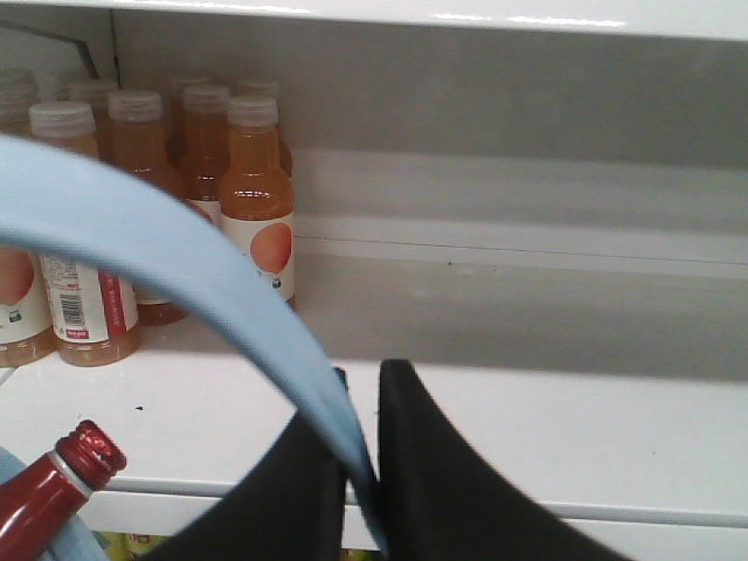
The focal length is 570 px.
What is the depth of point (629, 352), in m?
0.52
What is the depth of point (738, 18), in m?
0.23
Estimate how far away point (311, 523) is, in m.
0.06
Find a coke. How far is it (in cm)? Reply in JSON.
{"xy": [47, 497], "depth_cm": 21.5}
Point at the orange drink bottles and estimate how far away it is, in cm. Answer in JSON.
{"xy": [255, 199], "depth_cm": 45.7}
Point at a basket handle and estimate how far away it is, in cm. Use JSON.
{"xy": [177, 250], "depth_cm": 7.7}
